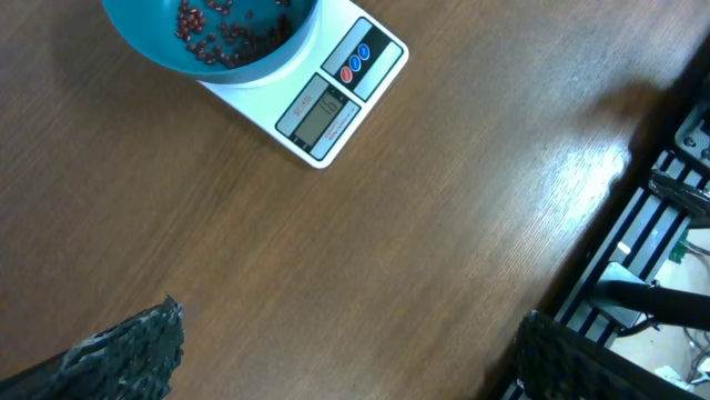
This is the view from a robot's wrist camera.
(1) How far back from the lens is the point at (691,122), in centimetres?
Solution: Approx. 34.9 cm
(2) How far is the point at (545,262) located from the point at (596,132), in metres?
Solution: Approx. 0.148 m
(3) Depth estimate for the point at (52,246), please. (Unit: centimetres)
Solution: Approx. 34.5 cm
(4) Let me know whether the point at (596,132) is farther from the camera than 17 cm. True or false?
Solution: True
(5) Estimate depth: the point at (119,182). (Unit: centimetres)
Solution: Approx. 35.2 cm
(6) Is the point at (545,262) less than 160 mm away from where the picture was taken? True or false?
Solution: False
